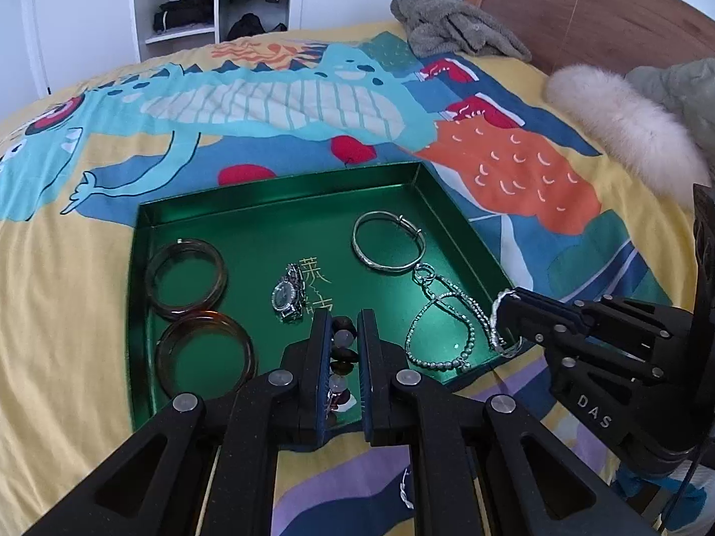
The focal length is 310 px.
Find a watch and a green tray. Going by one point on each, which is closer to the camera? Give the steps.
Watch: pixel (288, 293), depth: about 22.6 cm
Green tray: pixel (282, 191), depth: about 29.6 cm
Depths: 22.6 < 29.6
Answer: watch
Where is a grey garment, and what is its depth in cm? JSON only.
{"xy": [452, 25], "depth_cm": 55.1}
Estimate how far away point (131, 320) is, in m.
0.18
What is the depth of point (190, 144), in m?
0.36
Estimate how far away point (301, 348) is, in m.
0.10
